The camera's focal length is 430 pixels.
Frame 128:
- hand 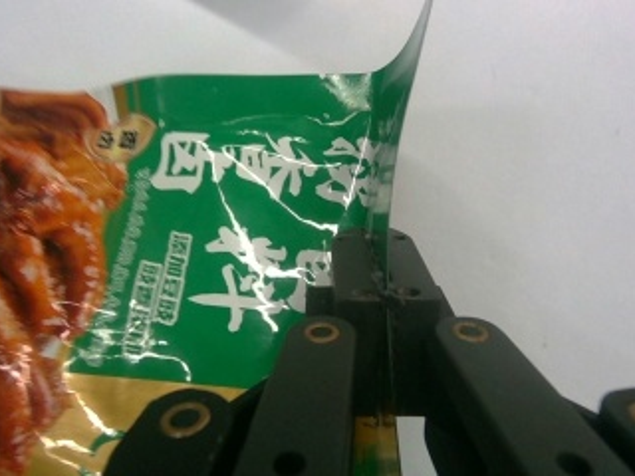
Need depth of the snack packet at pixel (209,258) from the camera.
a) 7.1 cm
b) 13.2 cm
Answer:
b)
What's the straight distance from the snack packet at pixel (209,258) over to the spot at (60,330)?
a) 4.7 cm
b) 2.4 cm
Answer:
a)
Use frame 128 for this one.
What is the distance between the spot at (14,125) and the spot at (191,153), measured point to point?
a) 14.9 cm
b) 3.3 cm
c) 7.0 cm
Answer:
c)
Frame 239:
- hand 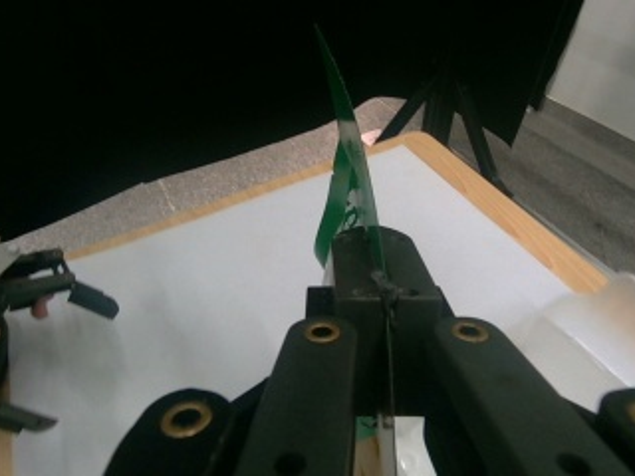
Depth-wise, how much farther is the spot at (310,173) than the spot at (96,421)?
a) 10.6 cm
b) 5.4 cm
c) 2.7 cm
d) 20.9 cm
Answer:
d)
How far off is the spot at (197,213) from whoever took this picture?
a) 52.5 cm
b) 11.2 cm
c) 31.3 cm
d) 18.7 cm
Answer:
a)
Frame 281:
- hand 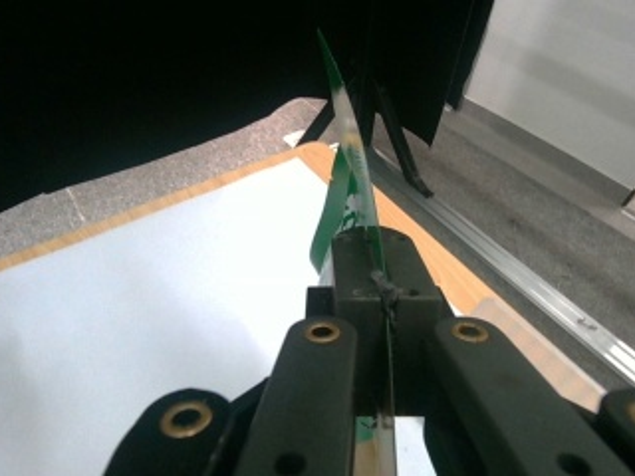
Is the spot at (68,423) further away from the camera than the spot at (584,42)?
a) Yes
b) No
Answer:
b)
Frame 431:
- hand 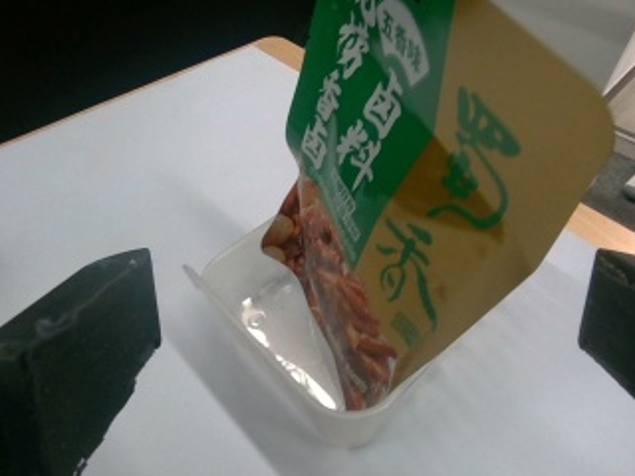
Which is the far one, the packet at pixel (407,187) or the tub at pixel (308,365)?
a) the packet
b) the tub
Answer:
b)
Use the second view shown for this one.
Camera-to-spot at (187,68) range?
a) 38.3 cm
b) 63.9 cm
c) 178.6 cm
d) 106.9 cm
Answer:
d)
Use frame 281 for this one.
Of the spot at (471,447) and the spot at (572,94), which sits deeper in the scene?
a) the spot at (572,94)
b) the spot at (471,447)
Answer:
a)
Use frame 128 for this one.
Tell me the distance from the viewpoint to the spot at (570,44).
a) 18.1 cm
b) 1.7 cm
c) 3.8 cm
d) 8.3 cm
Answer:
a)
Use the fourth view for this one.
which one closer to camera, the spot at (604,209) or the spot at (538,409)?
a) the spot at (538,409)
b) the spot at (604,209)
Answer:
a)
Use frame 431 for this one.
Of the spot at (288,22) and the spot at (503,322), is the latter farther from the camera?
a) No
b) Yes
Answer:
a)
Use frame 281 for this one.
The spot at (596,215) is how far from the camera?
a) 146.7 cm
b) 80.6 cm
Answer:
a)
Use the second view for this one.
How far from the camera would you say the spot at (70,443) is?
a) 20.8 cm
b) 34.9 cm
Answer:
b)
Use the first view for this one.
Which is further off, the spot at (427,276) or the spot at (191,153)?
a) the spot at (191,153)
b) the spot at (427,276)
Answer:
a)
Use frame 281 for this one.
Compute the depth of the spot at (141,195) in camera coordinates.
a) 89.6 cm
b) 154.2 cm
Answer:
b)
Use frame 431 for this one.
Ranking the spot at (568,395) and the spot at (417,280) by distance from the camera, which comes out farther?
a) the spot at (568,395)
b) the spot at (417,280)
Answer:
a)
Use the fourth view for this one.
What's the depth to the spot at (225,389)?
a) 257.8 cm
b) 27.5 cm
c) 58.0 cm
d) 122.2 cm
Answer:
b)
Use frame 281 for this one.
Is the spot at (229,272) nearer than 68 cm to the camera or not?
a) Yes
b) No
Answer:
a)
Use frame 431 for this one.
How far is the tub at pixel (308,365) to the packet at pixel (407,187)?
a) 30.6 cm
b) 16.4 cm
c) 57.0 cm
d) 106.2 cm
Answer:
b)
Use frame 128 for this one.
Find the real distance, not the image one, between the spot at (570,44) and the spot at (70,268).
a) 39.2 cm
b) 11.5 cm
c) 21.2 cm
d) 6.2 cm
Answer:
c)
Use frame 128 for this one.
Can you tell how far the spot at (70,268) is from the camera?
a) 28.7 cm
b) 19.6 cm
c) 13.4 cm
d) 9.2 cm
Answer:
c)
